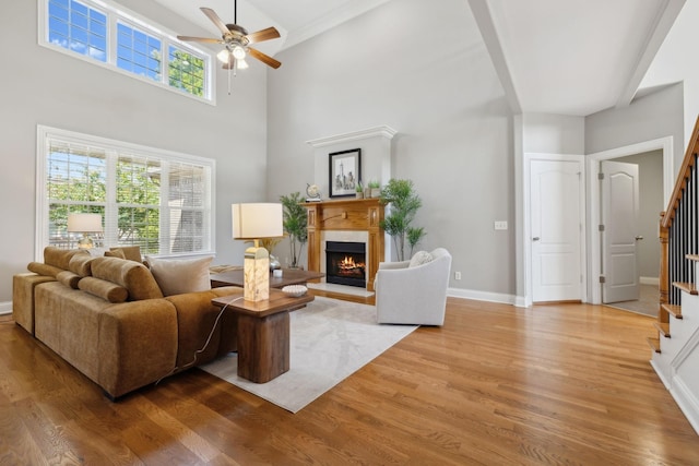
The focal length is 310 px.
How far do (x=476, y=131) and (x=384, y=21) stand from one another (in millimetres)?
2862

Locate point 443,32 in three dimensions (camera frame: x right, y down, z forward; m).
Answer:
(1.54, -3.27, 4.97)

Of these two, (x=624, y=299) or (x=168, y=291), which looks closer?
(x=168, y=291)

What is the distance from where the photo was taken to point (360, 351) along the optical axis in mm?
2682

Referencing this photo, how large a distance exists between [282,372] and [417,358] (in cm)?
112

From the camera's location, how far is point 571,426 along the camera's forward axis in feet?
5.53

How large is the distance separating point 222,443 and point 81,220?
4010mm

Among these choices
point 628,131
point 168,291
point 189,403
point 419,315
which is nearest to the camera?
point 189,403

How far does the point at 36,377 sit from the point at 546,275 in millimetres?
5584

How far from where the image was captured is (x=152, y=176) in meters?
5.51

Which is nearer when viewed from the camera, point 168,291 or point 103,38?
point 168,291

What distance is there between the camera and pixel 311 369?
2.34 meters

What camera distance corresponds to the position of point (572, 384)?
7.00 ft

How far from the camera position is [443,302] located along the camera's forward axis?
3.34m

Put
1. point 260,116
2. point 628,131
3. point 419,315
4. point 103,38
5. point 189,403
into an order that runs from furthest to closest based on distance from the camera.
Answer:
point 260,116
point 103,38
point 628,131
point 419,315
point 189,403

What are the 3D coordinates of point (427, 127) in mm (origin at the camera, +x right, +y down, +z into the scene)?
(1314, -1783, 5133)

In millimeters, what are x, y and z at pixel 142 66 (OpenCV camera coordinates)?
(-3628, -2930, 5348)

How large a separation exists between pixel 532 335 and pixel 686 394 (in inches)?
51.8

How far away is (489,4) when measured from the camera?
2.32 metres

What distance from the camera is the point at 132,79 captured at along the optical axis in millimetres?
5145

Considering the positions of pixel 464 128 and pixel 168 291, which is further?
pixel 464 128

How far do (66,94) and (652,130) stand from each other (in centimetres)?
797

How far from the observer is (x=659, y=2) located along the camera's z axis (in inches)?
90.0
